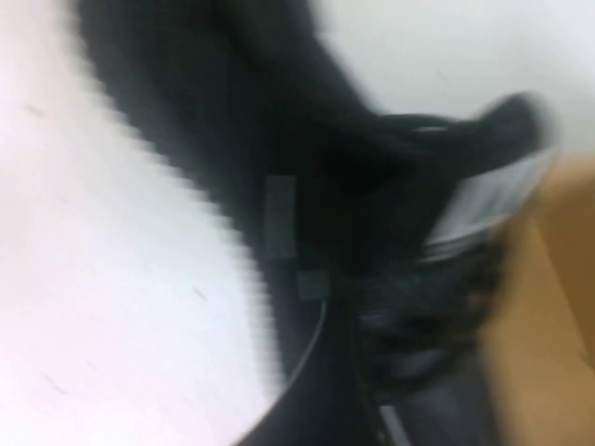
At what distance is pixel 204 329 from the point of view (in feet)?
1.497

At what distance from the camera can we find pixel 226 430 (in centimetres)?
43.4

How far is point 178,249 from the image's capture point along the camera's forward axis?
0.472m

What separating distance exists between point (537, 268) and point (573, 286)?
3.5 centimetres

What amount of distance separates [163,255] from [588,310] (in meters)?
0.394

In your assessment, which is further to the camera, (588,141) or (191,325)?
(588,141)

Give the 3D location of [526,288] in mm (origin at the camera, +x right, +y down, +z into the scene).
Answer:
(229, 57, 544)

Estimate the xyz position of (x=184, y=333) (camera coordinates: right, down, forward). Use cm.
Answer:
(-8.4, 8.4, 45.1)

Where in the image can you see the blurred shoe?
(307, 167)

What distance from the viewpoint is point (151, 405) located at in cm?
42.6

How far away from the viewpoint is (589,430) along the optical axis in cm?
50.8

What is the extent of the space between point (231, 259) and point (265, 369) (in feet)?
0.316

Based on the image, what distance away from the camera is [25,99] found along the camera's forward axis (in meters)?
0.478

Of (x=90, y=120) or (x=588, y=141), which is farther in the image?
(x=588, y=141)

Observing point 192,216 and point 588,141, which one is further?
point 588,141

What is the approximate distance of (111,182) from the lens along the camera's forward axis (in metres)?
0.475

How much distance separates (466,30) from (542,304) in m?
0.319

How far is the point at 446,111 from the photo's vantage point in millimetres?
598
